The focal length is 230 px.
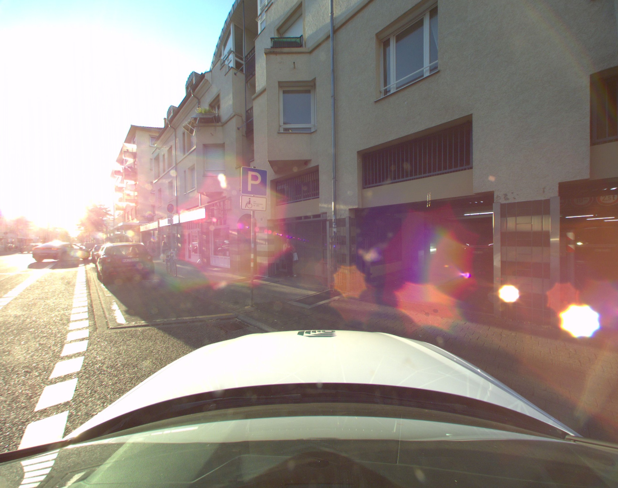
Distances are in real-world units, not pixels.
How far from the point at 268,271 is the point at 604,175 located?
8790mm

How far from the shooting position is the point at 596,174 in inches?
137

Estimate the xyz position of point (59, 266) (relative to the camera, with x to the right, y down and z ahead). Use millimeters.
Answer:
(-17428, 1615, 15886)

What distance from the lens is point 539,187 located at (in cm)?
379

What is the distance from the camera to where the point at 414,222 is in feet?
32.5

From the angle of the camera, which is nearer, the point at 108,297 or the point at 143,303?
the point at 143,303

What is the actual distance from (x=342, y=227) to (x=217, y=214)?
790 centimetres

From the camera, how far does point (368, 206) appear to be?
246 inches

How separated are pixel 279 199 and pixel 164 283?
5.79 metres

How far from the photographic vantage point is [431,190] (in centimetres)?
510

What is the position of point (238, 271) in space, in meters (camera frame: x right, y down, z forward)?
(-3.58, 1.35, 11.08)

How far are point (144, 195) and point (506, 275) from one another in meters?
37.4

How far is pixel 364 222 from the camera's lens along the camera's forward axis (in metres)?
7.39

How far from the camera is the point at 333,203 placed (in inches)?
261

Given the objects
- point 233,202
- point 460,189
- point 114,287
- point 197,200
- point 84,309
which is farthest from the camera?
point 197,200

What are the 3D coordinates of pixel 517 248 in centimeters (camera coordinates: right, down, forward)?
(351, 10, 398)

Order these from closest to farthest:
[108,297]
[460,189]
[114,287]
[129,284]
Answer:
1. [460,189]
2. [108,297]
3. [114,287]
4. [129,284]

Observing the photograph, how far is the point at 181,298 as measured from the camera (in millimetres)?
6341

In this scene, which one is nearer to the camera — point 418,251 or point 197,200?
point 418,251

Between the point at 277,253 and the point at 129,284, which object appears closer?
the point at 129,284

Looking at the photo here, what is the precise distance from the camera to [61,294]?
23.5ft

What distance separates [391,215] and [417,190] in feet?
10.7

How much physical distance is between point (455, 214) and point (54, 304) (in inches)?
614
